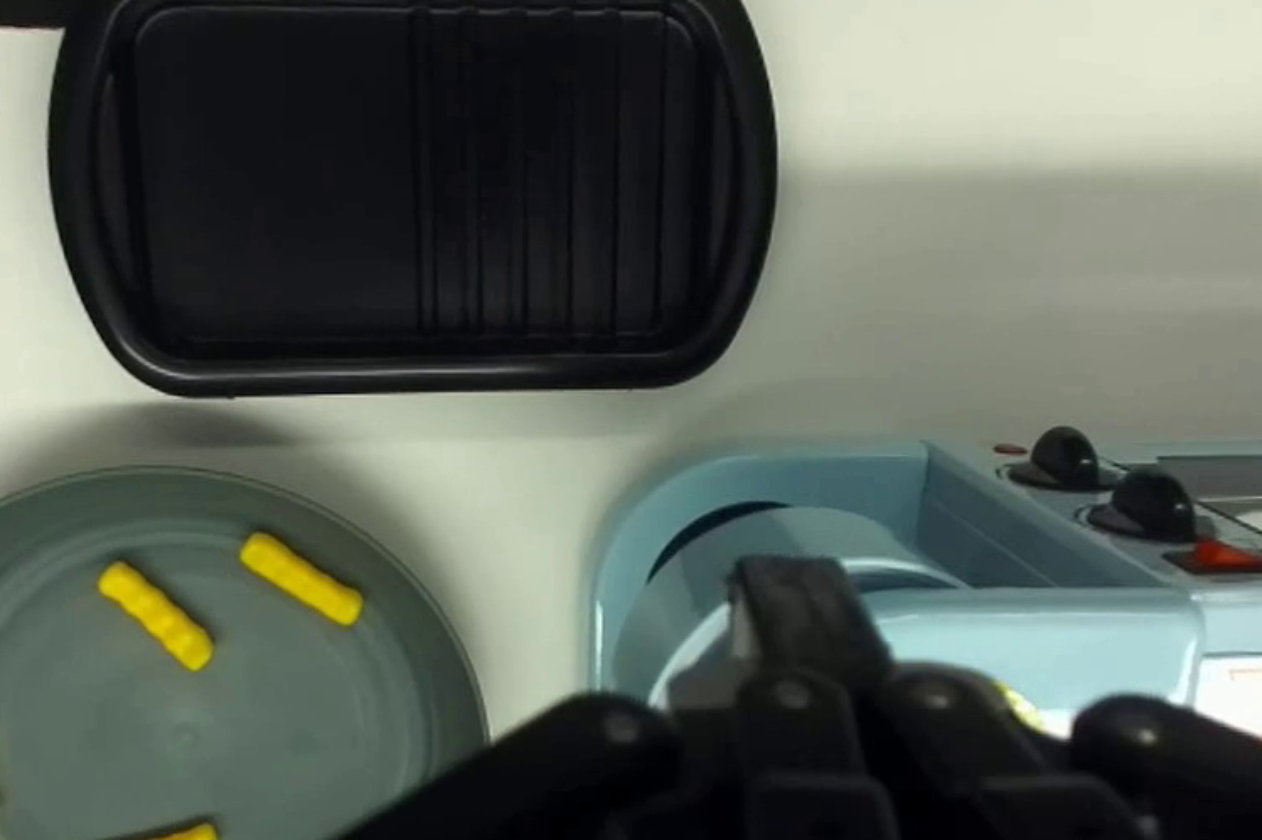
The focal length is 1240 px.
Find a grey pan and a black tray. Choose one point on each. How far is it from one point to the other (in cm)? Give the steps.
Grey pan: pixel (270, 743), depth ≈ 52.6 cm
Black tray: pixel (411, 157), depth ≈ 46.2 cm
Gap across the image ≈ 24.3 cm
Depth gap = 52.6 - 46.2 = 6.4 cm
Total distance = sqrt(gap across the image^2 + depth gap^2) = sqrt(24.3^2 + 6.4^2) = 25.1 cm
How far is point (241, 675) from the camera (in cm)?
51.7
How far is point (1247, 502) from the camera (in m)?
0.404
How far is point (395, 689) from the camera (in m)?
0.522
